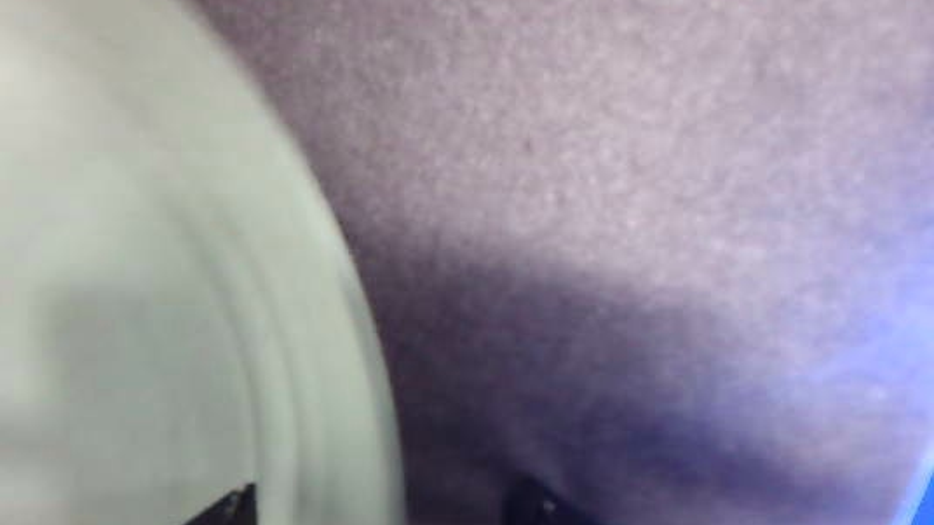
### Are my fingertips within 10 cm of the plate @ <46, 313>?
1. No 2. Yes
2. Yes

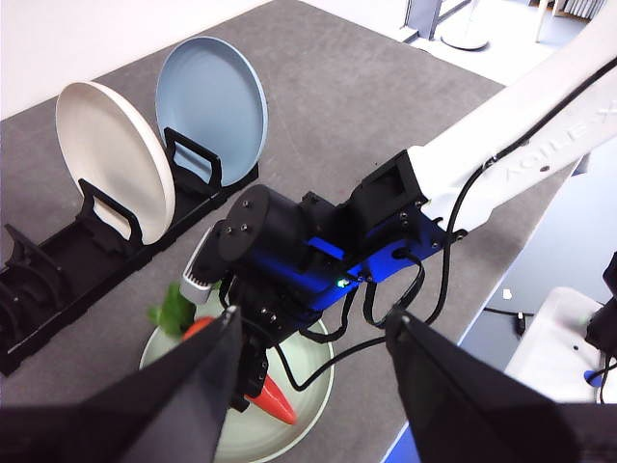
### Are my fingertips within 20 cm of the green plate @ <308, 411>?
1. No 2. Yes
1. No

